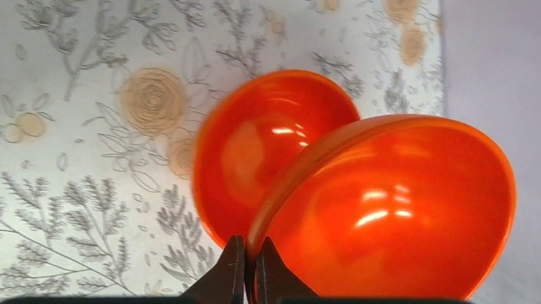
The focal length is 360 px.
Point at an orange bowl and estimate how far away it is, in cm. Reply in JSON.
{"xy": [290, 105], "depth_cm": 22.0}
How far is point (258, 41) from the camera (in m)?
0.23
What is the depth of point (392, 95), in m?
0.30
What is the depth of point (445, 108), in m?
0.33
